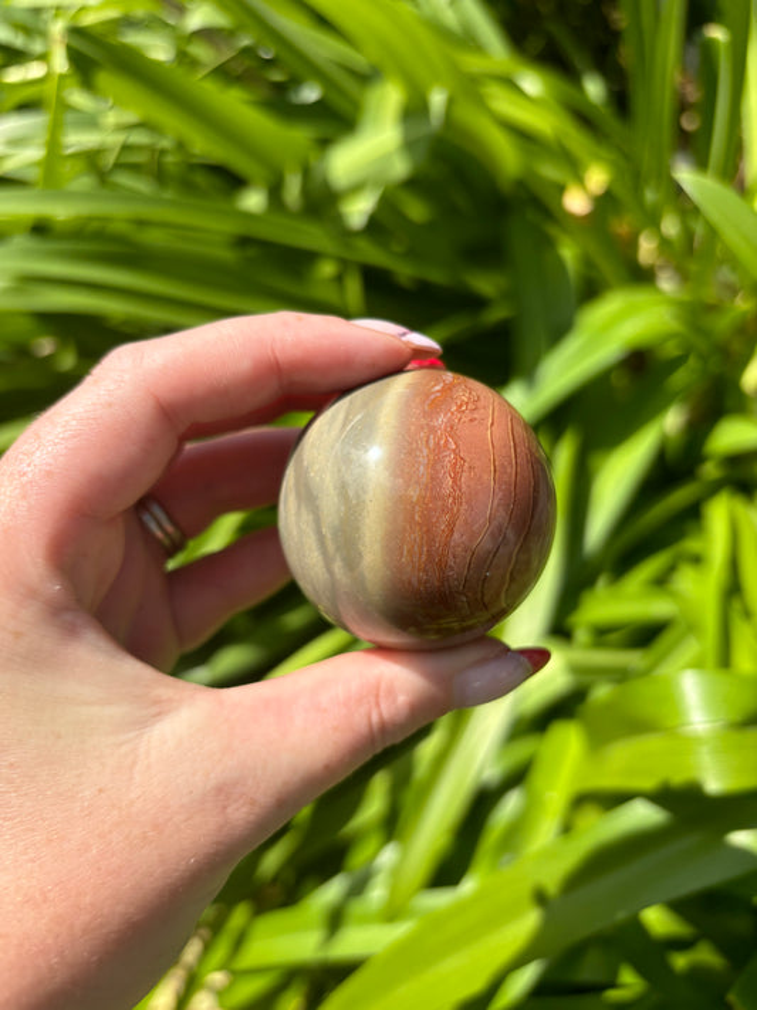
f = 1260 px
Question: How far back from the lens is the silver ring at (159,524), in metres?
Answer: approx. 0.302 m

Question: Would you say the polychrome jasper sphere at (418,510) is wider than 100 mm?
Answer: no

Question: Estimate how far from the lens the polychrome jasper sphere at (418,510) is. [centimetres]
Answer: approx. 22.8 cm

